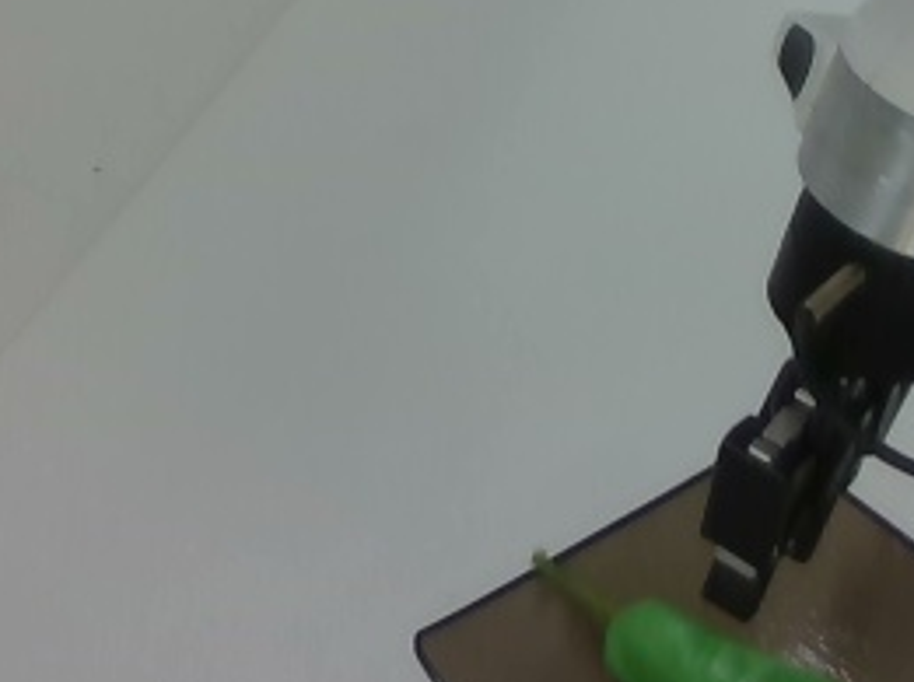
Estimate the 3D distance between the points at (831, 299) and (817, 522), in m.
0.14
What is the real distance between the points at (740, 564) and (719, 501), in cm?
5.0
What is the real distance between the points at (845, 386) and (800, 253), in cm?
5.0
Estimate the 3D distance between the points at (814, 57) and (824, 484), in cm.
15.2
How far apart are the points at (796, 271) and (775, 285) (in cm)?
1.6
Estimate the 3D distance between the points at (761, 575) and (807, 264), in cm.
13.3
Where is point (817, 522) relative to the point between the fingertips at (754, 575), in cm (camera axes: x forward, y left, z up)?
0.2, -2.5, 2.0
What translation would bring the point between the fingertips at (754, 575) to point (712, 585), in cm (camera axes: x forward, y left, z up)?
-3.1, 2.0, 0.2
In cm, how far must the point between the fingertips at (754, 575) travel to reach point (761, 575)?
3.8
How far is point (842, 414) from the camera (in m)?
0.75
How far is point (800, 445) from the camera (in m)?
0.76
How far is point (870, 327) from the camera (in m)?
0.71
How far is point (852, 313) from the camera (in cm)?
71.5
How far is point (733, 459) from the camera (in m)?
0.73
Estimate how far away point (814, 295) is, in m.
0.72
